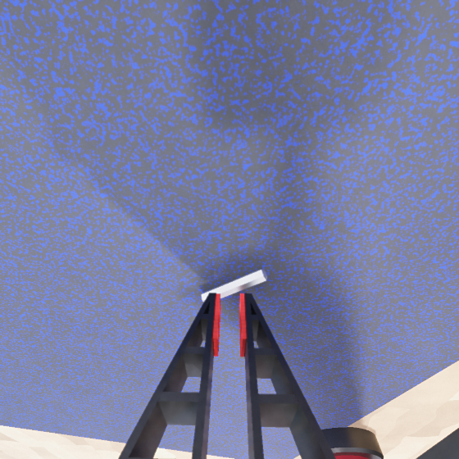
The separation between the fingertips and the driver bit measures 1.2 cm.
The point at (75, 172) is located 10.4 cm from the end effector's fingertips.
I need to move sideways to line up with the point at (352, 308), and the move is 8.2 cm to the right.
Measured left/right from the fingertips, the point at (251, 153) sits 0.9 cm to the right.
